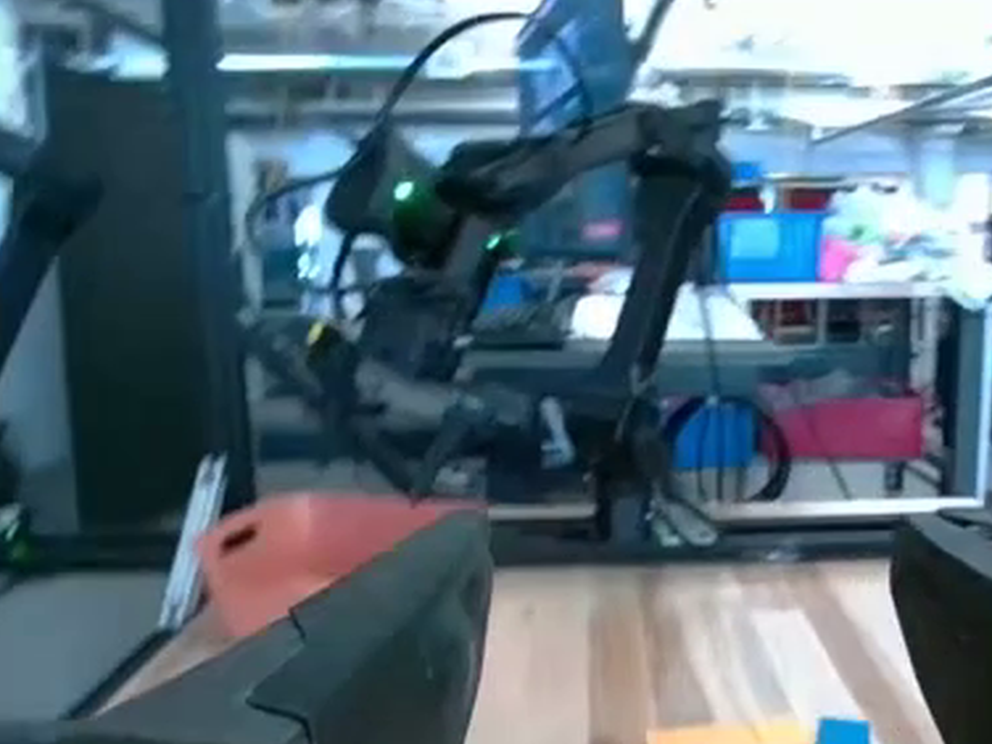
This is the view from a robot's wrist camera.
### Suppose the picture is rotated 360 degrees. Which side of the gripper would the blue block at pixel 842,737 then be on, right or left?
Right

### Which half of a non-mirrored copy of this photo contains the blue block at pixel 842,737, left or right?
Right

